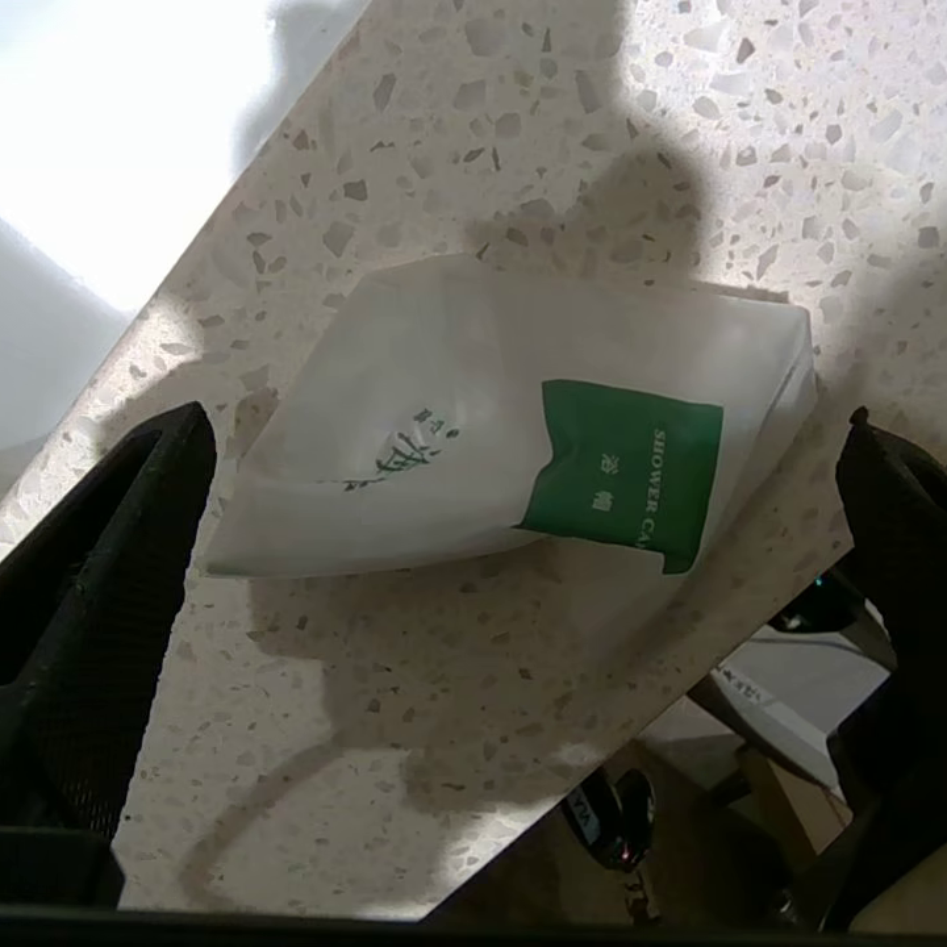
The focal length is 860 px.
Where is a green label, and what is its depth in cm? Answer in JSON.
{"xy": [622, 484], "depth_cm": 11.6}
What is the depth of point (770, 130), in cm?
13.1
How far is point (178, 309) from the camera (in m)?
0.140
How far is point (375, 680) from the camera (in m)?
0.171
